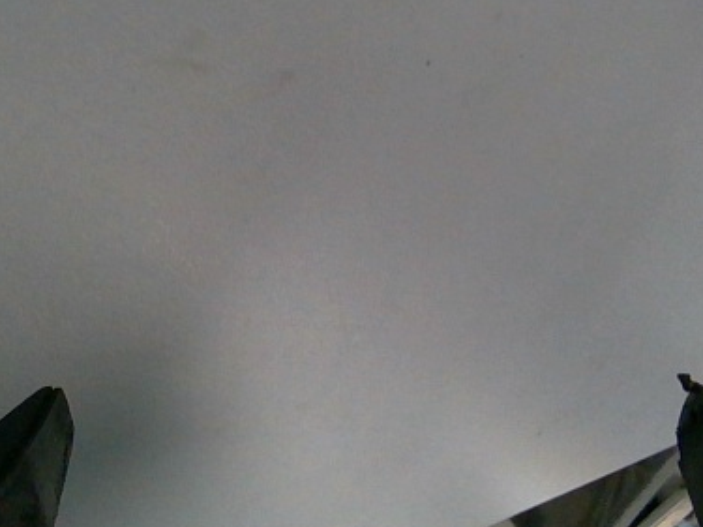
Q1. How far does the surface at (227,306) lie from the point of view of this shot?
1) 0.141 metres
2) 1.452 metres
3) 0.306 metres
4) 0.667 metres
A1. 1

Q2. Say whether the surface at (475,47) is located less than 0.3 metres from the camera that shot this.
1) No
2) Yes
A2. 2

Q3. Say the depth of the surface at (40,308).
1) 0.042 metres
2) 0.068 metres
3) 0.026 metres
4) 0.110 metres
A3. 4

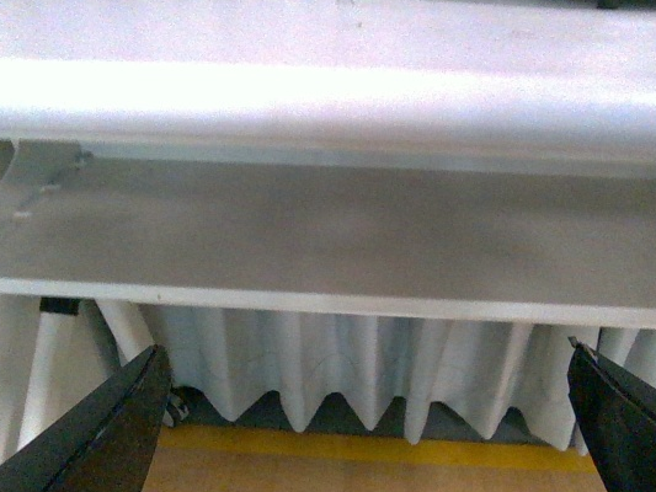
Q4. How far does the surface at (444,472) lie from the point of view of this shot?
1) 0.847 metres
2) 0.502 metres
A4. 1

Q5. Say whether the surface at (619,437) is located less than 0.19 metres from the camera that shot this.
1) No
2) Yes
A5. 2

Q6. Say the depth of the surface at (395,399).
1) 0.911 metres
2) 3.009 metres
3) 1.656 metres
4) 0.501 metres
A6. 1

